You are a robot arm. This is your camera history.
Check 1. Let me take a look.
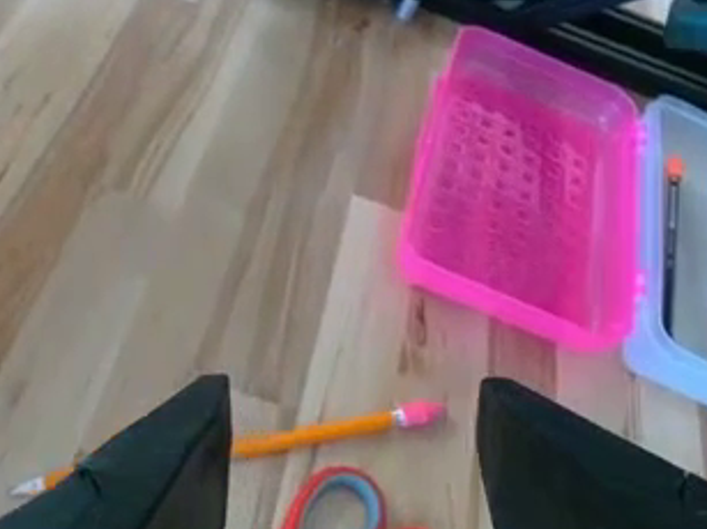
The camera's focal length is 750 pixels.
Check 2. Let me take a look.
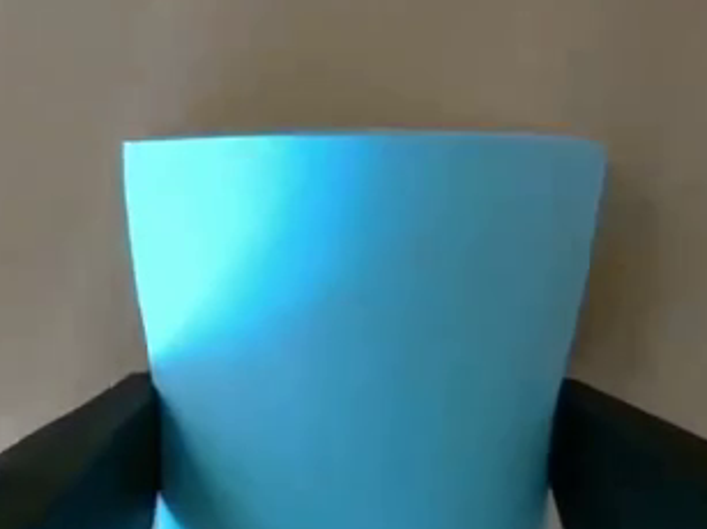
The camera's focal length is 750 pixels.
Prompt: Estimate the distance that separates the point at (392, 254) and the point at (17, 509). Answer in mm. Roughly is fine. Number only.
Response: 43

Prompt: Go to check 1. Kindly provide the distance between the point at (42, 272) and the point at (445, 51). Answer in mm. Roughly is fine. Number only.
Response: 341

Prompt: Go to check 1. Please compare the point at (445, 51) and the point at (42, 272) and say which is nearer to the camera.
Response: point at (42, 272)

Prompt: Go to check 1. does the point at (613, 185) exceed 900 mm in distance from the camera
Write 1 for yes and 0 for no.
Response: 0

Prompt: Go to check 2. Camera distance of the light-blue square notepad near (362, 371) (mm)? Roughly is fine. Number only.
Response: 81

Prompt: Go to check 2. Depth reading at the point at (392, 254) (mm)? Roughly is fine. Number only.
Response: 78

